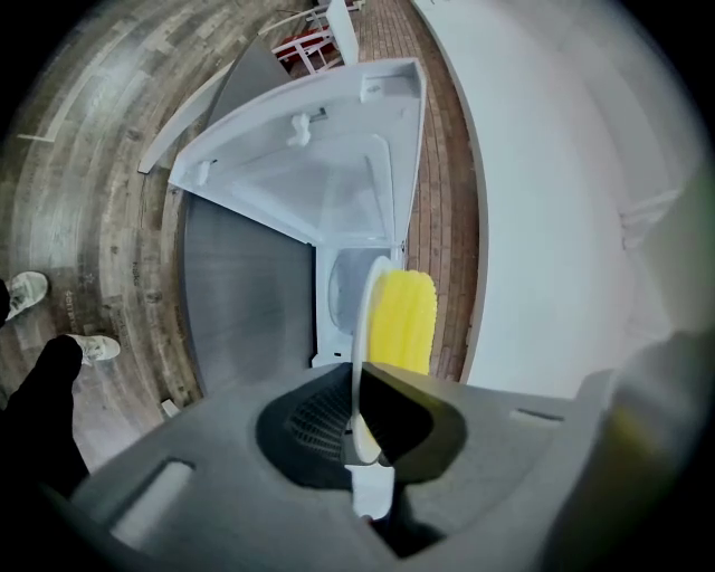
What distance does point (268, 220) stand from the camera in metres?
0.264

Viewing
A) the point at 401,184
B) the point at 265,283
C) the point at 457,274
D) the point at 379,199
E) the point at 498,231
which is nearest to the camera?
the point at 401,184

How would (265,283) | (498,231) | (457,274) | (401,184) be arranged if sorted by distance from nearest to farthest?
(401,184) < (265,283) < (498,231) < (457,274)

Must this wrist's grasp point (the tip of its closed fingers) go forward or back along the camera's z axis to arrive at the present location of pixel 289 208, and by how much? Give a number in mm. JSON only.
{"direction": "forward", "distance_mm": 114}

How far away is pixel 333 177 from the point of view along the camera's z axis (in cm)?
15.3

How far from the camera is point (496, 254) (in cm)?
64.4

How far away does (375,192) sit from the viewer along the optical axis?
17.6cm

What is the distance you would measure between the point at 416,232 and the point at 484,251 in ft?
1.161

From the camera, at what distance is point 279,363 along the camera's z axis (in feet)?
1.126

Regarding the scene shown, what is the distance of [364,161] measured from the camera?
0.125 meters

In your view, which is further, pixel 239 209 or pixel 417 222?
pixel 417 222

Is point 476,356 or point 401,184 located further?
point 476,356

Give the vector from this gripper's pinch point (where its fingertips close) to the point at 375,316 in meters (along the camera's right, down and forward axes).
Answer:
(0.005, -0.030, 0.010)

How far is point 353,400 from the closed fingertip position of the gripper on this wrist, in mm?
29

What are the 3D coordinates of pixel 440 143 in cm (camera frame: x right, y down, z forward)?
(47.8, -80.9, 74.3)

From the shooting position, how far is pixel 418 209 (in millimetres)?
824

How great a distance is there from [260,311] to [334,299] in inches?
9.36

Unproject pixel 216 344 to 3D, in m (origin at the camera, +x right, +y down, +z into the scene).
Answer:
(-0.209, 0.090, 0.198)

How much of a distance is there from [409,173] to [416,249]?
76.6 cm

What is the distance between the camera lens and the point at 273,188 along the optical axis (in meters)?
0.167

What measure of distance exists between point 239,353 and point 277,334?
0.338 ft

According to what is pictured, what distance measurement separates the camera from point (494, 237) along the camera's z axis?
0.638m

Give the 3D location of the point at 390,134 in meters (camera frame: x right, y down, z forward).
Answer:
(0.023, -0.104, 0.093)

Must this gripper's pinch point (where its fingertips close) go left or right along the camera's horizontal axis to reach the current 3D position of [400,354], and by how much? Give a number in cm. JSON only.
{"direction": "right", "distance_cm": 2.4}

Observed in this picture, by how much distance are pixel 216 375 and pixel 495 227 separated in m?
1.040

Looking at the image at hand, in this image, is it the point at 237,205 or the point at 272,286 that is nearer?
the point at 237,205

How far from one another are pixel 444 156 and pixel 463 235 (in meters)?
0.464
